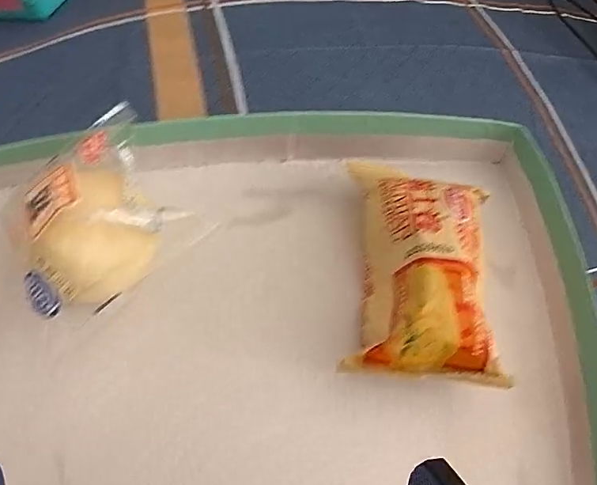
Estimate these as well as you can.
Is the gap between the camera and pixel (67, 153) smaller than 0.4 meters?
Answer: yes
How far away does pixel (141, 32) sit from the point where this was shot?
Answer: ~0.288 meters
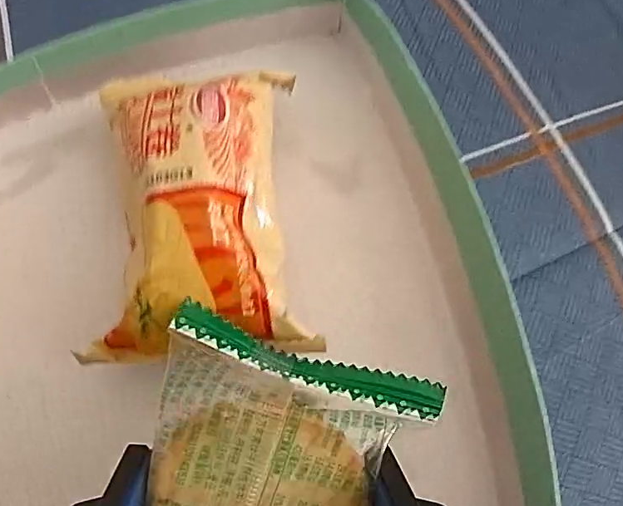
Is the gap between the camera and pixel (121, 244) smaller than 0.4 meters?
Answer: yes
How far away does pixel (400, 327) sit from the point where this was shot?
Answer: ~0.159 meters
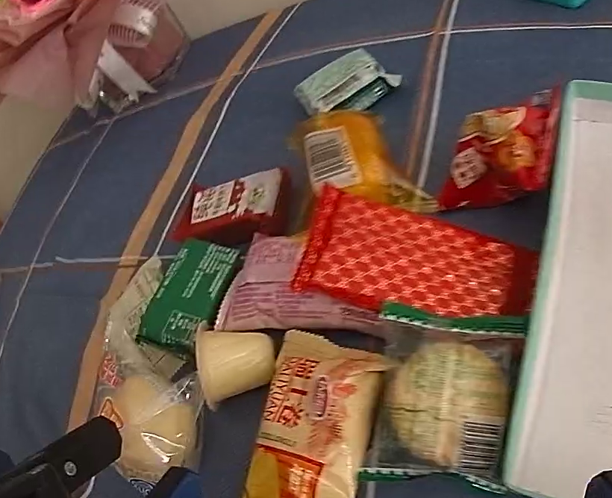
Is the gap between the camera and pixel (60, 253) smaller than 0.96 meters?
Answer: yes
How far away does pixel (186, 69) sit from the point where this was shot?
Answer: ~0.540 meters
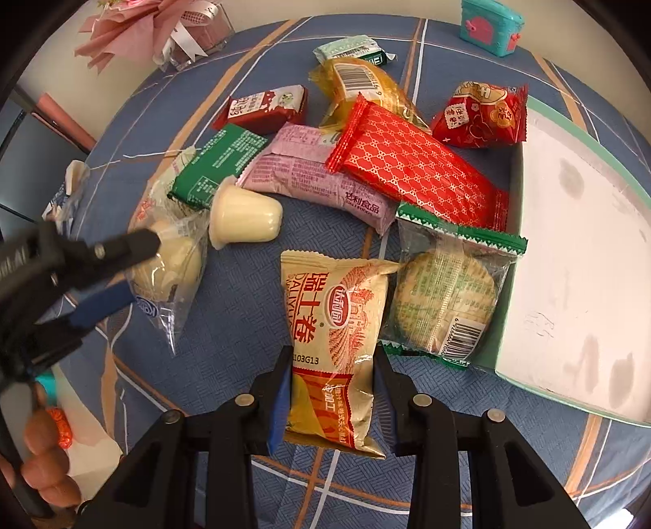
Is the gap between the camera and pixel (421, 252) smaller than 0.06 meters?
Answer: no
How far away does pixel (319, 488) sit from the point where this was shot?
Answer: ~0.106 meters
